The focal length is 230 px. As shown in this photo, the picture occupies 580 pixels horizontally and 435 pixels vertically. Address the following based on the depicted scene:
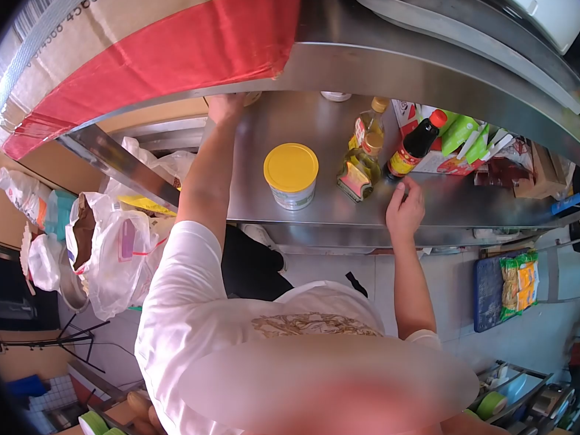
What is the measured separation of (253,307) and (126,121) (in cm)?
104.5

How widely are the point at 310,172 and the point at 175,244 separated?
0.866ft

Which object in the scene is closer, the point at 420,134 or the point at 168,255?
the point at 168,255

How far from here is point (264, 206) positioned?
66.9 centimetres

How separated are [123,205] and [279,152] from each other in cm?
65.8

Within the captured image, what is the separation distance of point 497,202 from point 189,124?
1.28m

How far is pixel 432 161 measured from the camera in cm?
46.6

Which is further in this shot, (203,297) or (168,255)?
(168,255)

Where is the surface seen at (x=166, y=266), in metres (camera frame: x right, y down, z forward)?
(-0.161, 0.064, 0.260)

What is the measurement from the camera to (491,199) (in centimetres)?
57.0

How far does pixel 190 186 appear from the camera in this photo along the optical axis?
36.1cm

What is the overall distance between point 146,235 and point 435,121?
75.3cm

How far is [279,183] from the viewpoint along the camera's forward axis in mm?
413

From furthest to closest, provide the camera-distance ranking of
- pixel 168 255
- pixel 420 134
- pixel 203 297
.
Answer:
1. pixel 420 134
2. pixel 168 255
3. pixel 203 297

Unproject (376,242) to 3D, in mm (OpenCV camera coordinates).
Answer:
(386, 112, 963)

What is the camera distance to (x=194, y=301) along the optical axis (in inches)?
9.28

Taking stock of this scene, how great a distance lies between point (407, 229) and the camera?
447mm

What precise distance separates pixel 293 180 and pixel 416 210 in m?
0.27

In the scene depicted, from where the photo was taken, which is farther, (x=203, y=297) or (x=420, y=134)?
(x=420, y=134)

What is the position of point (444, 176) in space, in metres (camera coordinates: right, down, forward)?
(0.447, -0.118, 0.542)

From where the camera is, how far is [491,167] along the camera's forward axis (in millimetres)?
422

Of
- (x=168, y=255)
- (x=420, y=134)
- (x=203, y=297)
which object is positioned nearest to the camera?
(x=203, y=297)

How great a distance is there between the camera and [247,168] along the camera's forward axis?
670 millimetres
